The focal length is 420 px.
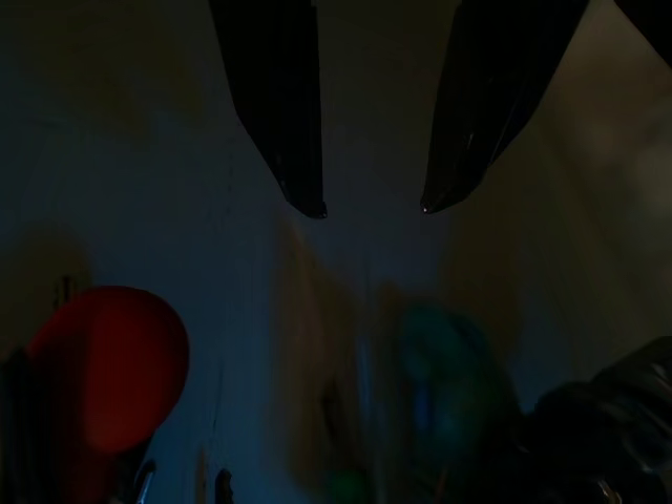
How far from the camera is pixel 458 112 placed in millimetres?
82

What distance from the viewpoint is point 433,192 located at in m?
0.100
